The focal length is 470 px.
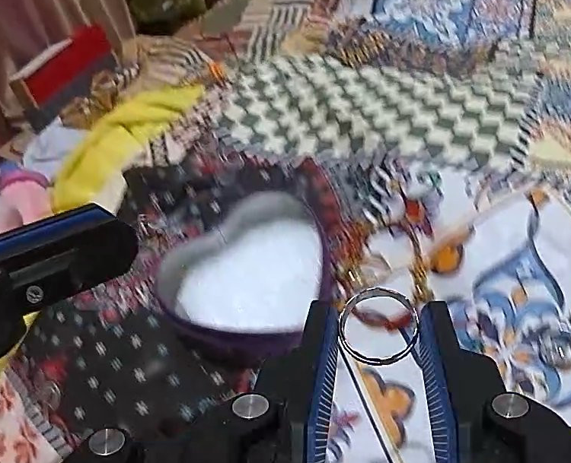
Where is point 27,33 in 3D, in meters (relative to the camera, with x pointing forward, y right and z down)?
(1.500, -1.027, -0.722)

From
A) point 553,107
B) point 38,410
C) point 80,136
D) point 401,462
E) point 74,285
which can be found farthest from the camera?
point 80,136

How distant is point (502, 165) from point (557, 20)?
0.389 metres

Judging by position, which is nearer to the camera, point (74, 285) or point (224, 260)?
point (74, 285)

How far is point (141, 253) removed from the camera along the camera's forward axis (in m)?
0.311

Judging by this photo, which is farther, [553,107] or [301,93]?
[301,93]

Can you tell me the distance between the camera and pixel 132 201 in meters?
0.383

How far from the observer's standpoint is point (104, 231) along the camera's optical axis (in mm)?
135

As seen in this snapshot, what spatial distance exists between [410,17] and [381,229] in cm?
38.4

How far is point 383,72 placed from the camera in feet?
1.261

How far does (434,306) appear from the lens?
0.368ft

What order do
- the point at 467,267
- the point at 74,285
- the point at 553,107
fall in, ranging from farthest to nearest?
the point at 553,107 → the point at 467,267 → the point at 74,285

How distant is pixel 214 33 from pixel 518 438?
115.5 cm

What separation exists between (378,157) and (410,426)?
17.2cm

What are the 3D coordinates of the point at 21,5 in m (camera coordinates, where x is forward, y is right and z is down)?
(1.442, -1.050, -0.815)

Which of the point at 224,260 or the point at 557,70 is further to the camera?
the point at 557,70

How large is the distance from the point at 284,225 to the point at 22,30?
5.738 ft

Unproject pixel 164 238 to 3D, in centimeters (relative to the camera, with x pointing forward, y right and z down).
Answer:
(32.0, -8.4, 0.5)

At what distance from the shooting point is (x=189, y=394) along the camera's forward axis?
0.767 feet

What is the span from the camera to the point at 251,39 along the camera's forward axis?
1001mm

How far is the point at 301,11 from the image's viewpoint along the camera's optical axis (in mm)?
1001

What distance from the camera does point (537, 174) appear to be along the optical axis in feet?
0.812

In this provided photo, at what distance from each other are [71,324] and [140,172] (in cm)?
14.8
